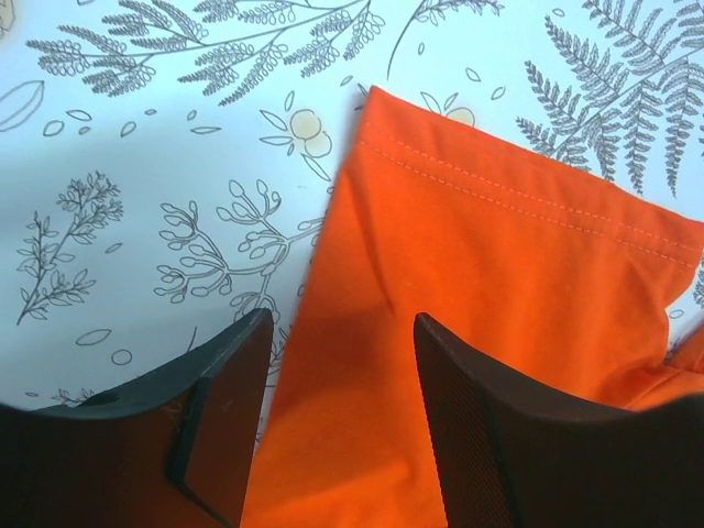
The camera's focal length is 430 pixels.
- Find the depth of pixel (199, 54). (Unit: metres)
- About 0.138 metres from the camera.
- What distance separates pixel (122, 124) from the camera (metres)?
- I'd estimate 0.136 metres.
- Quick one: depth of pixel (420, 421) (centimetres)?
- Roughly 17.7 centimetres.
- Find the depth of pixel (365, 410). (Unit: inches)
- Estimated at 6.7 inches.
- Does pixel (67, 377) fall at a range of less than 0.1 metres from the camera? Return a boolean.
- false
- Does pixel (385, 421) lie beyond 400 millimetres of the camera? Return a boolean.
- false
